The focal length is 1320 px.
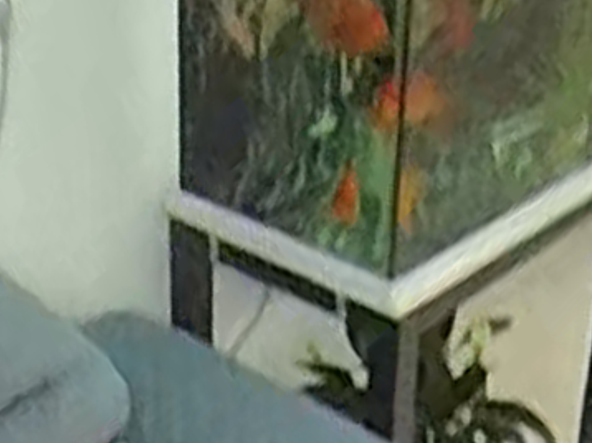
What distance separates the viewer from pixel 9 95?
1353 mm

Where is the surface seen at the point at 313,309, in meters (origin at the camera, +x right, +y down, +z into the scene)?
(0.022, 0.116, 1.752)

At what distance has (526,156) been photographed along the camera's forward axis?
1.60 metres

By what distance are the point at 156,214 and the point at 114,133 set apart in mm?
127

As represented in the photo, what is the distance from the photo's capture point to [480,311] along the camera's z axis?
1.84 meters

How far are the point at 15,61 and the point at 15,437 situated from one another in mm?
415

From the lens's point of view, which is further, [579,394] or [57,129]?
[579,394]

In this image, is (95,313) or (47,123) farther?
(95,313)

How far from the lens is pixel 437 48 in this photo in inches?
56.17

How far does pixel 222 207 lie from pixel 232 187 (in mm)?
28

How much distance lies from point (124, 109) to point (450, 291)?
1.354ft

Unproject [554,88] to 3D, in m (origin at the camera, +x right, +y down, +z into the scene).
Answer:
(0.303, -0.158, 1.595)

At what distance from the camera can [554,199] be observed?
1.59 meters

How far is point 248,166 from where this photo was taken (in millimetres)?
1546

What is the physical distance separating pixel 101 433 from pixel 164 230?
393 mm

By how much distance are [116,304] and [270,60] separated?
0.34 m

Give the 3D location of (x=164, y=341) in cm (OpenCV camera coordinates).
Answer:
(-15.0, 13.7, 150.7)

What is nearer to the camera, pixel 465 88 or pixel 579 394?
pixel 465 88

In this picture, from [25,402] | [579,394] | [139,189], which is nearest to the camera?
[25,402]

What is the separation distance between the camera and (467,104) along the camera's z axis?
149.4 cm

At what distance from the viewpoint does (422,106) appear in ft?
4.71

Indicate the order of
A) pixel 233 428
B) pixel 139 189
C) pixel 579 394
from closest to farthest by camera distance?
1. pixel 233 428
2. pixel 139 189
3. pixel 579 394

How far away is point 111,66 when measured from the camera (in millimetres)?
1441
